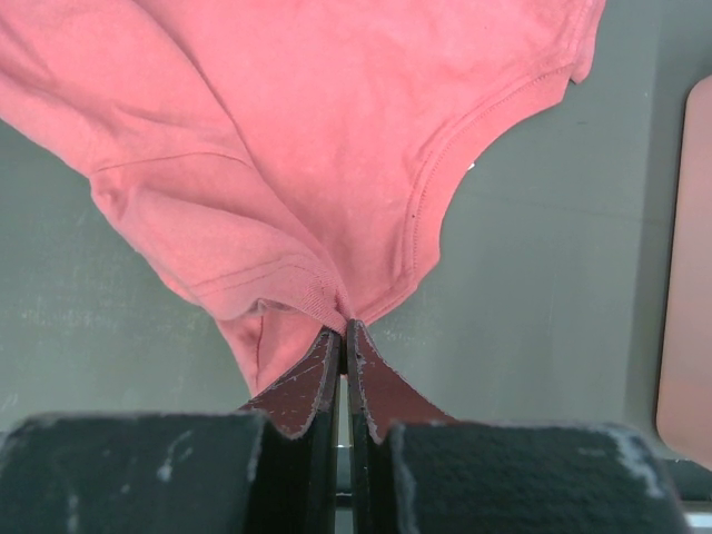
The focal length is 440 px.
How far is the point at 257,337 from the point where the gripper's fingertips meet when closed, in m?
0.108

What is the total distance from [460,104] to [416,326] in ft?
0.519

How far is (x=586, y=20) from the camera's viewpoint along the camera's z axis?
0.312 meters

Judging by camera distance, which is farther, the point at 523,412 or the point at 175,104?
the point at 523,412

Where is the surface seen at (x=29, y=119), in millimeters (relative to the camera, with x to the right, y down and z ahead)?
(-184, -85, 243)

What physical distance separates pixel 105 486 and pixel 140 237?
0.716 ft

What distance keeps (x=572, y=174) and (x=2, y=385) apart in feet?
1.319

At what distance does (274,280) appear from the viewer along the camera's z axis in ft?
0.685

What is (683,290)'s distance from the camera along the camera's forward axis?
1.039 feet

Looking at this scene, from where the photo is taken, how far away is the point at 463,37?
0.306 metres

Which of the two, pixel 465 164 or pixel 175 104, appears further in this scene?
pixel 465 164

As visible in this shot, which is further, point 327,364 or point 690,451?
point 690,451

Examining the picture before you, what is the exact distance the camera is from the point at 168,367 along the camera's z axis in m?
0.272

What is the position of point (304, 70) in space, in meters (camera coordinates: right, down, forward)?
(-0.034, -0.132, 0.286)

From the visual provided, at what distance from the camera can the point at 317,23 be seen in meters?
0.287

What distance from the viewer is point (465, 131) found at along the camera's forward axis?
0.305m

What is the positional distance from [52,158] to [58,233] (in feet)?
0.149

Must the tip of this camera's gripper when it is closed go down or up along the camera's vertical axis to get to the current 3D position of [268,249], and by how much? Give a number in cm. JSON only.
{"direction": "up", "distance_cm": 3.1}

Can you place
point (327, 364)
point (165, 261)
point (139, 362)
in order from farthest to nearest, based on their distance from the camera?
point (139, 362) > point (165, 261) > point (327, 364)

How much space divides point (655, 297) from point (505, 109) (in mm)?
186

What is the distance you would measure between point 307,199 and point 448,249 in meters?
0.104

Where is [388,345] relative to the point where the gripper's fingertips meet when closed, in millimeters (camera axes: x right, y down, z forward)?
(26, 31, 148)

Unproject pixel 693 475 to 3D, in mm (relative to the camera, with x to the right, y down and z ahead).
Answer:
(265, 161, 339)

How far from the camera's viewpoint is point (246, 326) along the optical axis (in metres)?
0.242

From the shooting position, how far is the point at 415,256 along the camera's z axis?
299 millimetres

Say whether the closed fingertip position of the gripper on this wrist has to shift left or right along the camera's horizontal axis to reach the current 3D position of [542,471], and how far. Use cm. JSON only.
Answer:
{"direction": "right", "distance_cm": 1.7}

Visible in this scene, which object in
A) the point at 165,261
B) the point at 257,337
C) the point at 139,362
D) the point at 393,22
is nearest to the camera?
the point at 165,261
